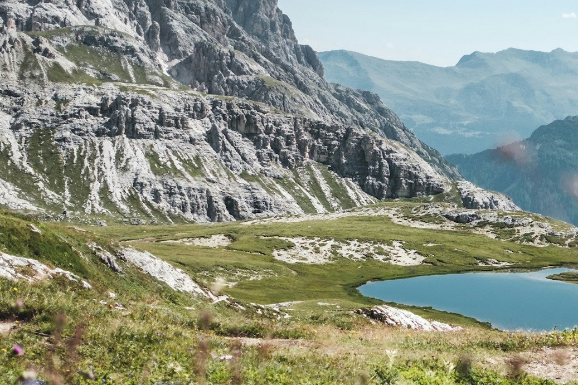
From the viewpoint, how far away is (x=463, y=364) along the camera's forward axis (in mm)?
14907

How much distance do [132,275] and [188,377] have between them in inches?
1220

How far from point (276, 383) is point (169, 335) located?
468cm

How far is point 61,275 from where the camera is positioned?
31.3m

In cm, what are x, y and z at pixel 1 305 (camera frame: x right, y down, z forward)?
(-710, 296, 1798)

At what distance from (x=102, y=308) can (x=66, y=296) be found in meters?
2.05

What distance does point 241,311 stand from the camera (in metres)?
42.6

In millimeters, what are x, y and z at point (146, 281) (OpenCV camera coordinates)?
(-8586, 5821, 42891)

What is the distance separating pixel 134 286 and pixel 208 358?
87.3ft

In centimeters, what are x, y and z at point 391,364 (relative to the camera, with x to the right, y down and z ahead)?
(268, 446, 1578)

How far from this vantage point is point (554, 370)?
57.7ft

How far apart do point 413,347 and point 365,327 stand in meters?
9.84

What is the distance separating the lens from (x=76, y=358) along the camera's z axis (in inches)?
516

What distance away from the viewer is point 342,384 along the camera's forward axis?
13.5m

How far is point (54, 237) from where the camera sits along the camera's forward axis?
38.5 meters

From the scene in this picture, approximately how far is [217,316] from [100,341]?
37.0 feet

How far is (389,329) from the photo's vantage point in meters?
29.8

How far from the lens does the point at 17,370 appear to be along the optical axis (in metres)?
11.9
